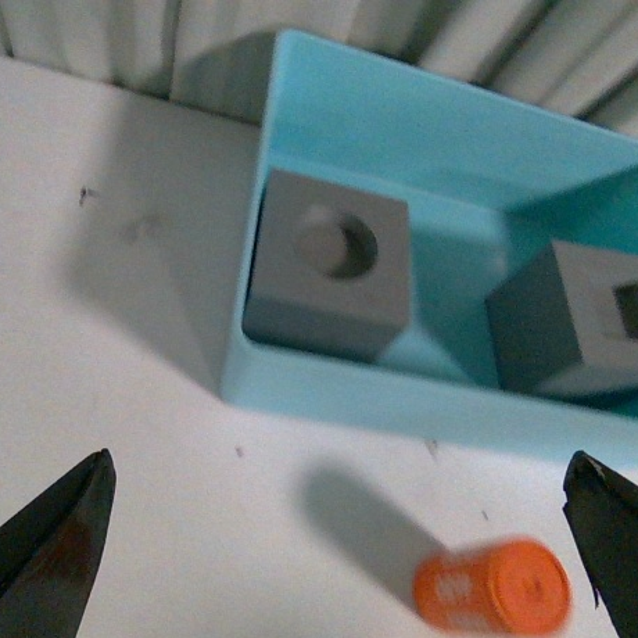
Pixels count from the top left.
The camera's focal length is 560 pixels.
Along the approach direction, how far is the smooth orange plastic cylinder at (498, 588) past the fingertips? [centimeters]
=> Roughly 8.3 cm.
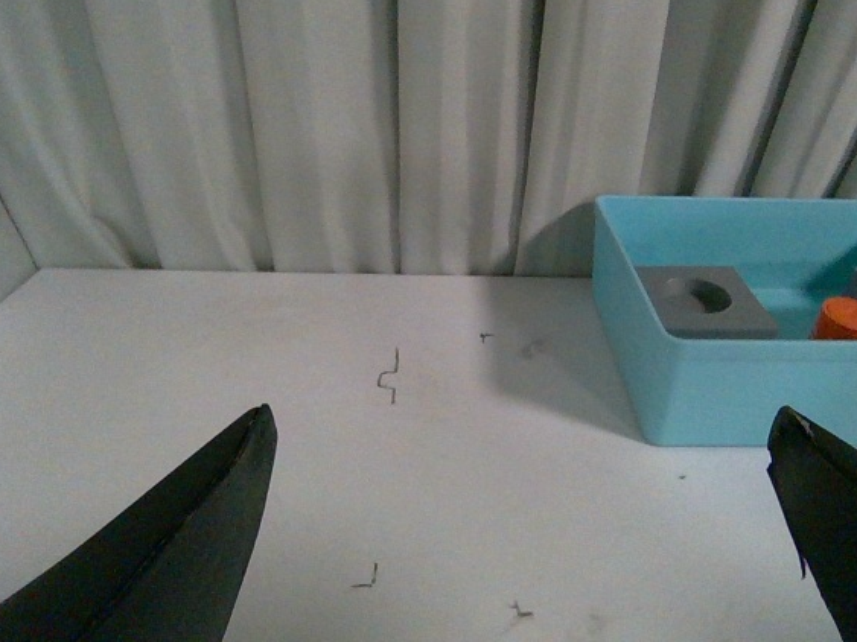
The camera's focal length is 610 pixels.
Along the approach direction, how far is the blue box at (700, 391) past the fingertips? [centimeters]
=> Roughly 24.3 cm.
